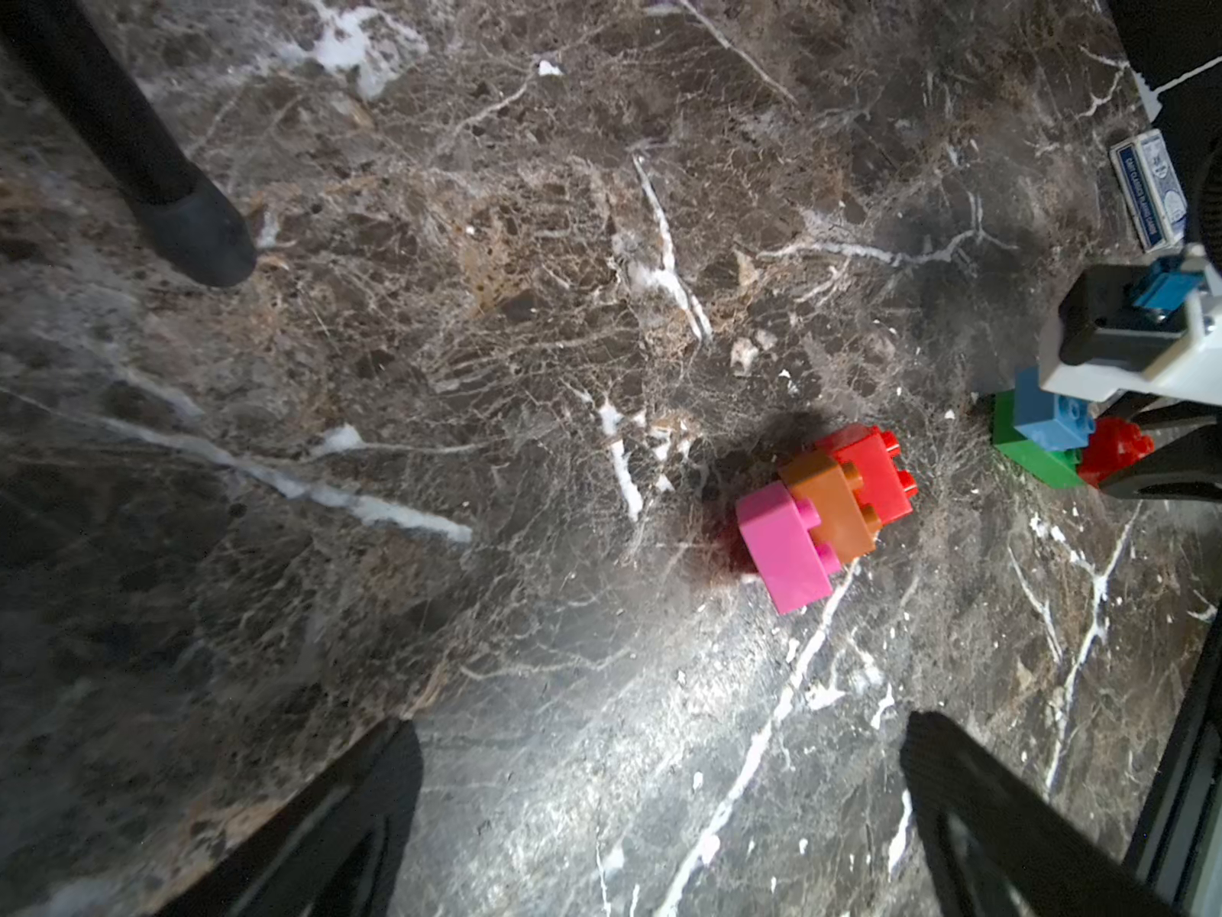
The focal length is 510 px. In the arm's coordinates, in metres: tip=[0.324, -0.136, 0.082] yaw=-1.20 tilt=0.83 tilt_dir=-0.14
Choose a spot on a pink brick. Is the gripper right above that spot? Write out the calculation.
Pink brick: at (782, 549)
Where the gripper would land: (547, 673)
Gap right in the image ≈ 0.068 m
Gap up in the image ≈ 0.034 m
Image right, in the arm's axes = (cos(yaw), sin(yaw)) = (cos(-1.20), sin(-1.20)) = (0.362, -0.932)
Image up, in the arm's axes = (-sin(yaw), cos(yaw)) = (0.932, 0.362)
Move = gap right × image right + gap up × image up = 0.068 × (0.362, -0.932) + 0.034 × (0.932, 0.362) = (0.056, -0.051) m
Target = tip + move = (0.324, -0.136) + (0.056, -0.051) = (0.380, -0.187) m
Length of the move = √(0.056² + (-0.051)²) = 0.076 m
Lined up (within 0.02 m)? 0.076 ≥ 0.02, so no
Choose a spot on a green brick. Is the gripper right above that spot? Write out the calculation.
Green brick: at (1026, 451)
Where the gripper would land: (547, 673)
Gap right in the image ≈ 0.262 m
Gap up in the image ≈ 0.087 m
Image right, in the arm's axes = (cos(yaw), sin(yaw)) = (cos(-1.20), sin(-1.20)) = (0.362, -0.932)
Image up, in the arm's axes = (-sin(yaw), cos(yaw)) = (0.932, 0.362)
Move = gap right × image right + gap up × image up = 0.262 × (0.362, -0.932) + 0.087 × (0.932, 0.362) = (0.176, -0.213) m
Target = tip + move = (0.324, -0.136) + (0.176, -0.213) = (0.500, -0.349) m
Length of the move = √(0.176² + (-0.213)²) = 0.276 m
Lined up (within 0.02 m)? 0.276 ≥ 0.02, so no
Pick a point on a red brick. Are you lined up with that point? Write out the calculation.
Red brick: at (1114, 451)
Where the gripper would land: (547, 673)
Gap right in the image ≈ 0.300 m
Gap up in the image ≈ 0.085 m
Image right, in the arm's axes = (cos(yaw), sin(yaw)) = (cos(-1.20), sin(-1.20)) = (0.362, -0.932)
Image up, in the arm's axes = (-sin(yaw), cos(yaw)) = (0.932, 0.362)
Move = gap right × image right + gap up × image up = 0.300 × (0.362, -0.932) + 0.085 × (0.932, 0.362) = (0.188, -0.249) m
Target = tip + move = (0.324, -0.136) + (0.188, -0.249) = (0.512, -0.385) m
Length of the move = √(0.188² + (-0.249)²) = 0.312 m
Lined up (within 0.02 m)? 0.312 ≥ 0.02, so no
